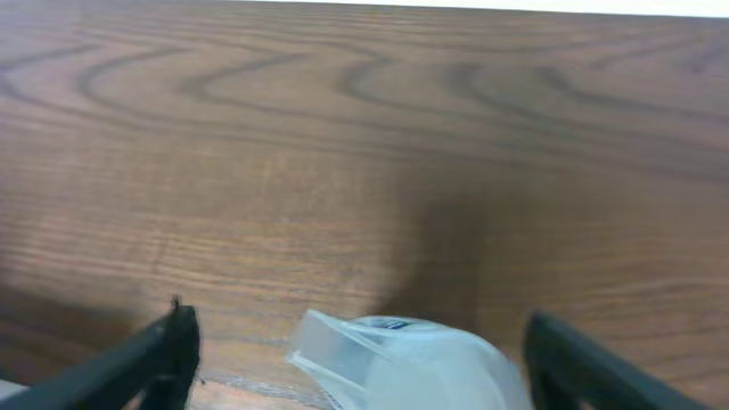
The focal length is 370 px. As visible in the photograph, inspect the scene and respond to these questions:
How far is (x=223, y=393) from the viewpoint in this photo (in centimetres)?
23.3

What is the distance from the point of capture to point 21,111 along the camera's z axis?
0.324 meters

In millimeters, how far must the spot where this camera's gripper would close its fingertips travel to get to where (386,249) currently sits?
165

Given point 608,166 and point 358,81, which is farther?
point 358,81

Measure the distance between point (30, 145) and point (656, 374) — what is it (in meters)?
0.492

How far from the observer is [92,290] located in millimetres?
263

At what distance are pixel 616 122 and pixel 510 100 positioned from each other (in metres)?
0.080

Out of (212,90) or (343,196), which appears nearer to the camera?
(343,196)

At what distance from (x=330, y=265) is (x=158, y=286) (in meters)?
0.123

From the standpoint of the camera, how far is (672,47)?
0.988 ft

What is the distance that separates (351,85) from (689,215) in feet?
0.865

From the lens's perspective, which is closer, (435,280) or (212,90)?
(435,280)

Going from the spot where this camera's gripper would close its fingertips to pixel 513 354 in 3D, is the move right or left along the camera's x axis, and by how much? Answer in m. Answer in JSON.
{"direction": "right", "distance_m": 0.095}

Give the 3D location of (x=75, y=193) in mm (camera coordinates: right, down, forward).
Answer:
(-227, -8, 291)

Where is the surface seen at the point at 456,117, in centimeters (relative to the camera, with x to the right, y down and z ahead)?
(7.5, -6.8, 29.2)

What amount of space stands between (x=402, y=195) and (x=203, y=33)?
243mm

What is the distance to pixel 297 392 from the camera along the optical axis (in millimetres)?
231

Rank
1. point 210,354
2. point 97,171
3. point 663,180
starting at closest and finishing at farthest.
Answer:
point 210,354 < point 663,180 < point 97,171

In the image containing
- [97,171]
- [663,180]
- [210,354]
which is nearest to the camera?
[210,354]

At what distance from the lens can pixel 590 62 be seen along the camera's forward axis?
11.87 inches

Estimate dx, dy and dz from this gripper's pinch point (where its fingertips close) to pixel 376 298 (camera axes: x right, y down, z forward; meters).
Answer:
(0.010, 0.029, 0.152)

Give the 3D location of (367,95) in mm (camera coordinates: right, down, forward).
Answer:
(5, -89, 305)

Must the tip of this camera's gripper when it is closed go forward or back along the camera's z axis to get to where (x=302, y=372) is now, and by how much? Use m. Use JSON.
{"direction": "forward", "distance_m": 0.140}

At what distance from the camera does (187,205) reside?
281 millimetres

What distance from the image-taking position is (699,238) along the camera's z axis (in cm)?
24.6

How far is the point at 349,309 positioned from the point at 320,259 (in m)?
0.040

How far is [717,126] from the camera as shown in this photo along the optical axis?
0.898 ft
